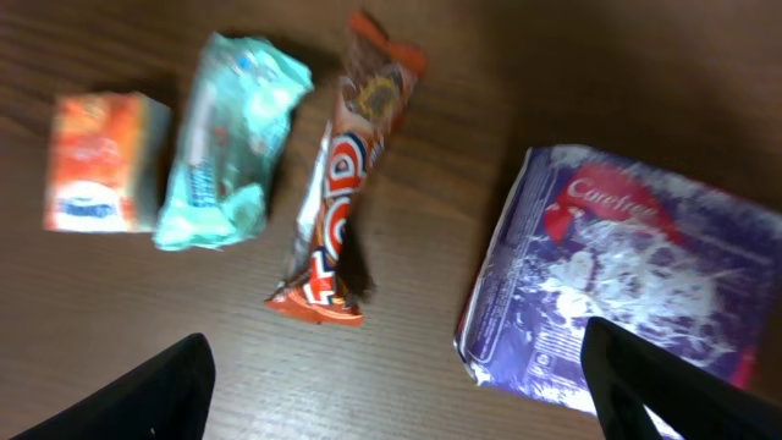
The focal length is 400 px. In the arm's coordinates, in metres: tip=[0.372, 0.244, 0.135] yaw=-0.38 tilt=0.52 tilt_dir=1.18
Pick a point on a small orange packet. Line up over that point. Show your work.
Small orange packet: at (110, 124)
Where the gripper would land: (386, 299)
Gap right in the image ≈ -0.143 m
Gap up in the image ≈ 0.091 m
Image right, in the arm's axes = (cos(yaw), sin(yaw)) = (cos(-0.38), sin(-0.38)) = (0.929, -0.371)
Image up, in the arm's axes = (-sin(yaw), cos(yaw)) = (0.371, 0.929)
Move = gap right × image right + gap up × image up = -0.143 × (0.929, -0.371) + 0.091 × (0.371, 0.929) = (-0.099, 0.138) m
Target = tip + move = (0.372, 0.244) + (-0.099, 0.138) = (0.273, 0.382) m
Length of the move = √((-0.099)² + 0.138²) = 0.170 m
Lined up already (within 0.02 m)? 0.170 ≥ 0.02, so no
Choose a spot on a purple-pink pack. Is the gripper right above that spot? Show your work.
Purple-pink pack: at (631, 246)
Where the gripper would land: (386, 299)
Gap right in the image ≈ 0.109 m
Gap up in the image ≈ 0.031 m
Image right, in the arm's axes = (cos(yaw), sin(yaw)) = (cos(-0.38), sin(-0.38)) = (0.929, -0.371)
Image up, in the arm's axes = (-sin(yaw), cos(yaw)) = (0.371, 0.929)
Move = gap right × image right + gap up × image up = 0.109 × (0.929, -0.371) + 0.031 × (0.371, 0.929) = (0.113, -0.012) m
Target = tip + move = (0.372, 0.244) + (0.113, -0.012) = (0.485, 0.232) m
Length of the move = √(0.113² + (-0.012)²) = 0.114 m
Lined up (within 0.02 m)? 0.114 ≥ 0.02, so no
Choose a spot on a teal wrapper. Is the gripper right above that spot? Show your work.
Teal wrapper: at (251, 86)
Where the gripper would land: (386, 299)
Gap right in the image ≈ -0.068 m
Gap up in the image ≈ 0.108 m
Image right, in the arm's axes = (cos(yaw), sin(yaw)) = (cos(-0.38), sin(-0.38)) = (0.929, -0.371)
Image up, in the arm's axes = (-sin(yaw), cos(yaw)) = (0.371, 0.929)
Move = gap right × image right + gap up × image up = -0.068 × (0.929, -0.371) + 0.108 × (0.371, 0.929) = (-0.023, 0.126) m
Target = tip + move = (0.372, 0.244) + (-0.023, 0.126) = (0.349, 0.370) m
Length of the move = √((-0.023)² + 0.126²) = 0.128 m
Lined up (within 0.02 m)? 0.128 ≥ 0.02, so no
